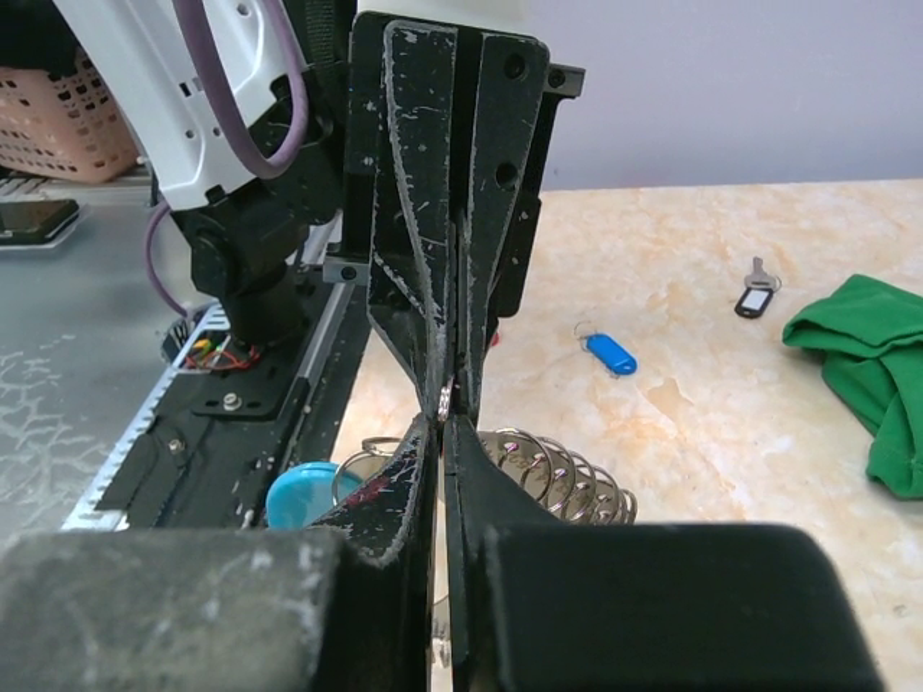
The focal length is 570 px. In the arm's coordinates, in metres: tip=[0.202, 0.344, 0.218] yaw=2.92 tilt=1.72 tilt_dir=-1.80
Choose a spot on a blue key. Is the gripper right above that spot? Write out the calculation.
Blue key: at (603, 346)
Spot straight below the gripper: (475, 691)
Gap right in the image ≈ 0.109 m
Gap up in the image ≈ 0.244 m
Image right, in the arm's axes = (cos(yaw), sin(yaw)) = (cos(2.92), sin(2.92)) = (-0.976, 0.220)
Image up, in the arm's axes = (-sin(yaw), cos(yaw)) = (-0.220, -0.976)
Move = gap right * image right + gap up * image up = 0.109 * (-0.976, 0.220) + 0.244 * (-0.220, -0.976) = (-0.160, -0.214) m
Goal = tip + move = (0.202, 0.344) + (-0.160, -0.214) = (0.042, 0.130) m
Length of the move = sqrt((-0.160)^2 + (-0.214)^2) = 0.267 m
Lined up (within 0.02 m)? 0.267 >= 0.02, so no
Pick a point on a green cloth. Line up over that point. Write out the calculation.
Green cloth: at (867, 327)
Spot straight below the gripper: (475, 691)
Gap right in the image ≈ 0.276 m
Gap up in the image ≈ 0.199 m
Image right, in the arm's axes = (cos(yaw), sin(yaw)) = (cos(2.92), sin(2.92)) = (-0.976, 0.220)
Image up, in the arm's axes = (-sin(yaw), cos(yaw)) = (-0.220, -0.976)
Move = gap right * image right + gap up * image up = 0.276 * (-0.976, 0.220) + 0.199 * (-0.220, -0.976) = (-0.313, -0.134) m
Goal = tip + move = (0.202, 0.344) + (-0.313, -0.134) = (-0.111, 0.210) m
Length of the move = sqrt((-0.313)^2 + (-0.134)^2) = 0.340 m
Lined up to begin with (within 0.02 m)? 0.340 >= 0.02, so no
